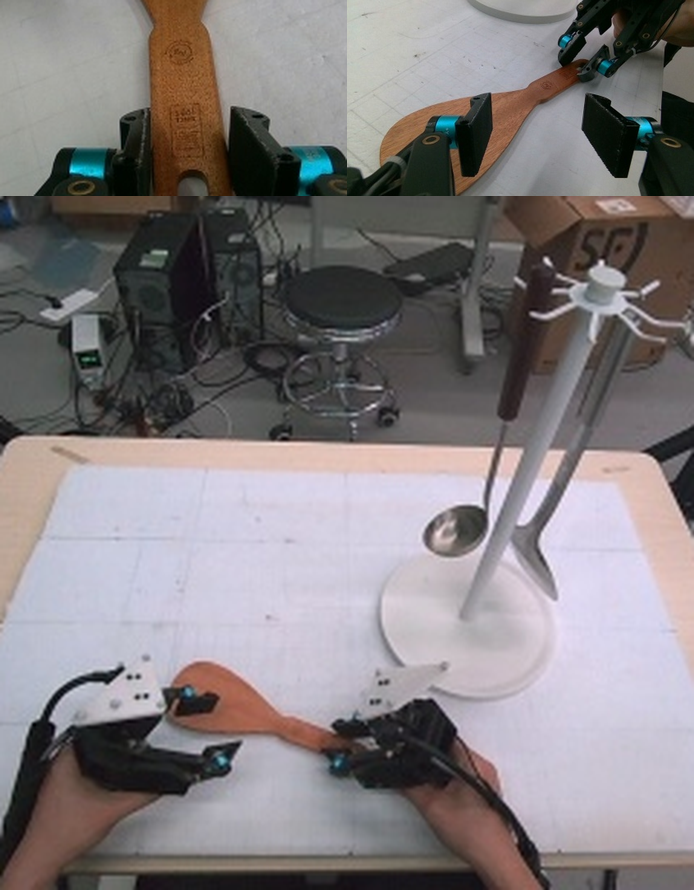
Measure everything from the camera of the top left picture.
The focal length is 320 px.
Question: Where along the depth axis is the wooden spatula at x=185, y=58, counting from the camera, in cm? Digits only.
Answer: 11.6

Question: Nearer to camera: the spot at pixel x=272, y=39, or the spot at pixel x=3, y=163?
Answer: spot at pixel x=3, y=163

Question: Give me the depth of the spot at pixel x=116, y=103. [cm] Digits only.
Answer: 12.7

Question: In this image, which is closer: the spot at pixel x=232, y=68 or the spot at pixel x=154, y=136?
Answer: spot at pixel x=154, y=136

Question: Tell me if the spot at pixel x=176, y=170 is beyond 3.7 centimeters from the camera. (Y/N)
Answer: Y

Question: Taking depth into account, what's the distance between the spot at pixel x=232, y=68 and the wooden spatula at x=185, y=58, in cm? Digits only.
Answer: 2.6

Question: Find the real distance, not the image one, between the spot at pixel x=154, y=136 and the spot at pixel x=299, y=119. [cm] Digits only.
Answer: 5.6

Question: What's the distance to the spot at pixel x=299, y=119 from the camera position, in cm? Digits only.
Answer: 11.8

